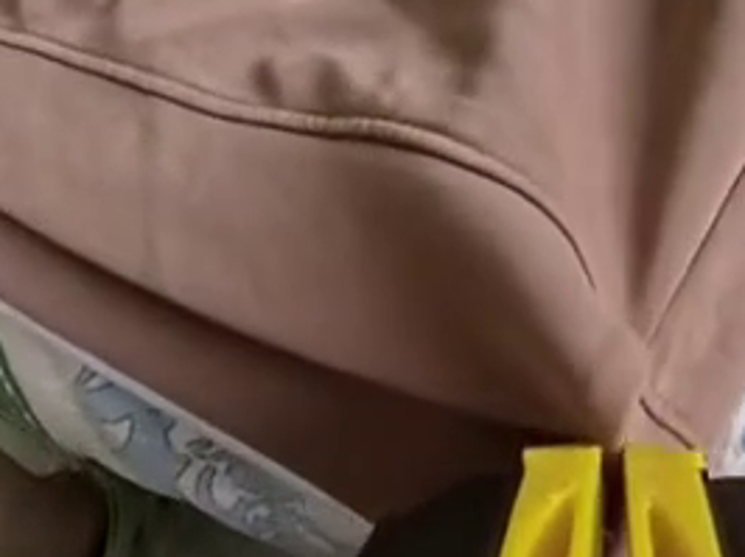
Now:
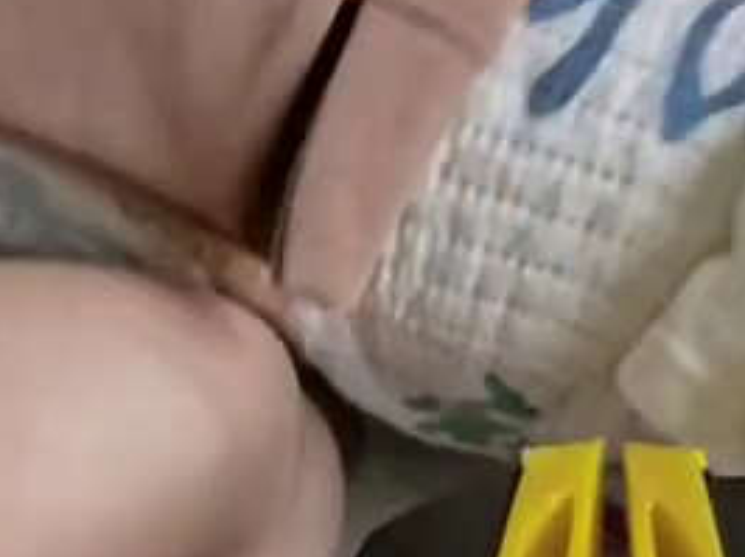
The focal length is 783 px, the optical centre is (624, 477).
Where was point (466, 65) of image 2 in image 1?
hidden
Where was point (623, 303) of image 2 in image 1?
out of view
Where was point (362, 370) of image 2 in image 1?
out of view
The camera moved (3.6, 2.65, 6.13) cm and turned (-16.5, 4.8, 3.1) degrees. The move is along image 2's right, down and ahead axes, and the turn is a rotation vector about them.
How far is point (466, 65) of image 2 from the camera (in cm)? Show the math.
Same point in image 1: hidden, so can't triangulate
Depth ~ 15.0 cm
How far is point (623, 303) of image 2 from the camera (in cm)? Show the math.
Same point in image 1: out of view, so can't triangulate
Depth ~ 17.8 cm
